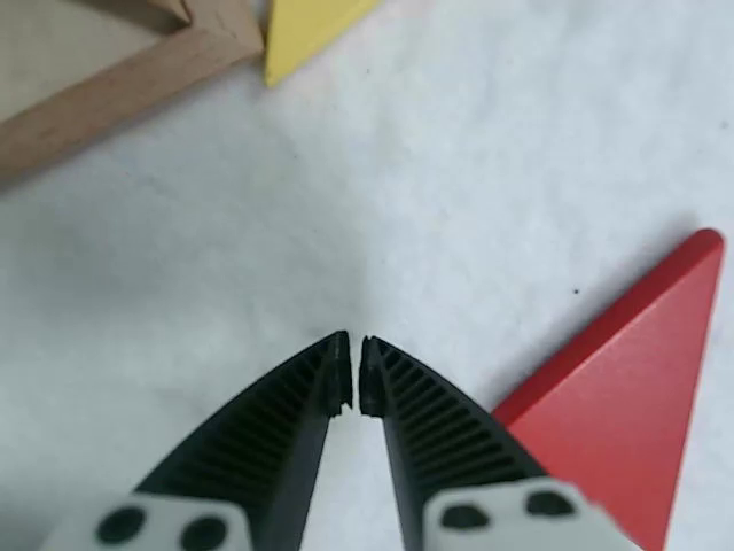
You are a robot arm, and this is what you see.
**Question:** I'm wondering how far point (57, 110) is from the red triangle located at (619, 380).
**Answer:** Approximately 14.3 cm

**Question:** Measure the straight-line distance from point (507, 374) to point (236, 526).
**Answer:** Approximately 8.4 cm

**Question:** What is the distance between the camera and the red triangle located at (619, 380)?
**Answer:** Approximately 12.8 cm

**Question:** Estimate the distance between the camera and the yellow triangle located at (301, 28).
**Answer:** Approximately 10.2 cm

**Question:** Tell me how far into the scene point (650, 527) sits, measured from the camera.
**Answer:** Approximately 14.3 cm

